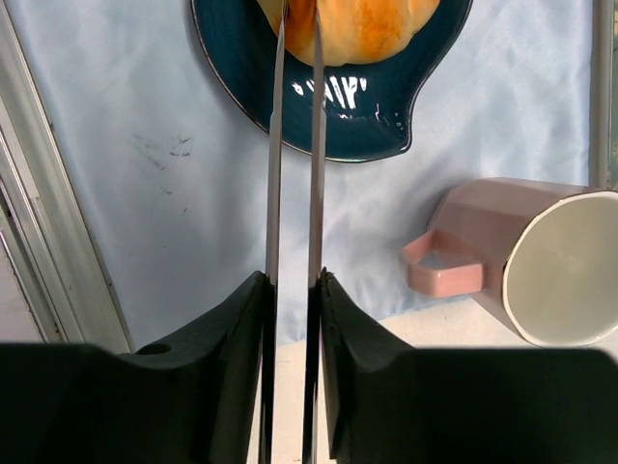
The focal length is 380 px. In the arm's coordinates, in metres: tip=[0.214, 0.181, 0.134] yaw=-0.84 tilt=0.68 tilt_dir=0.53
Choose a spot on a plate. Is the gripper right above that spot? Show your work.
Plate: at (338, 126)
Going straight down, the gripper lands at: (273, 224)
Error right in the picture ~ 0.038 m
Error up in the picture ~ 0.064 m
Picture right, in the arm's axes = (cos(yaw), sin(yaw)) = (cos(-0.84), sin(-0.84)) = (0.667, -0.745)
Picture up, in the arm's axes = (-sin(yaw), cos(yaw)) = (0.745, 0.667)
Move = error right * picture right + error up * picture up = 0.038 * (0.667, -0.745) + 0.064 * (0.745, 0.667) = (0.073, 0.014) m
New position = tip + move = (0.214, 0.181) + (0.073, 0.014) = (0.287, 0.195) m
Length of the move = sqrt(0.073**2 + 0.014**2) = 0.074 m
Lined up (within 0.02 m)? 0.074 >= 0.02, so no
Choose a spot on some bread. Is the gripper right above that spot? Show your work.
Bread: at (358, 24)
Going straight down, the gripper lands at: (273, 224)
Error right in the picture ~ 0.039 m
Error up in the picture ~ 0.110 m
Picture right, in the arm's axes = (cos(yaw), sin(yaw)) = (cos(-0.84), sin(-0.84)) = (0.667, -0.745)
Picture up, in the arm's axes = (-sin(yaw), cos(yaw)) = (0.745, 0.667)
Move = error right * picture right + error up * picture up = 0.039 * (0.667, -0.745) + 0.110 * (0.745, 0.667) = (0.108, 0.044) m
New position = tip + move = (0.214, 0.181) + (0.108, 0.044) = (0.322, 0.225) m
Length of the move = sqrt(0.108**2 + 0.044**2) = 0.117 m
Lined up (within 0.02 m)? 0.117 >= 0.02, so no
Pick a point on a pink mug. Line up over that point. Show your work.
Pink mug: at (541, 261)
Going straight down, the gripper lands at: (273, 224)
Error right in the picture ~ 0.163 m
Error up in the picture ~ -0.016 m
Picture right, in the arm's axes = (cos(yaw), sin(yaw)) = (cos(-0.84), sin(-0.84)) = (0.667, -0.745)
Picture up, in the arm's axes = (-sin(yaw), cos(yaw)) = (0.745, 0.667)
Move = error right * picture right + error up * picture up = 0.163 * (0.667, -0.745) + (-0.016) * (0.745, 0.667) = (0.097, -0.132) m
New position = tip + move = (0.214, 0.181) + (0.097, -0.132) = (0.311, 0.049) m
Length of the move = sqrt(0.097**2 + (-0.132)**2) = 0.164 m
Lined up before moving (within 0.02 m)? 0.164 >= 0.02, so no
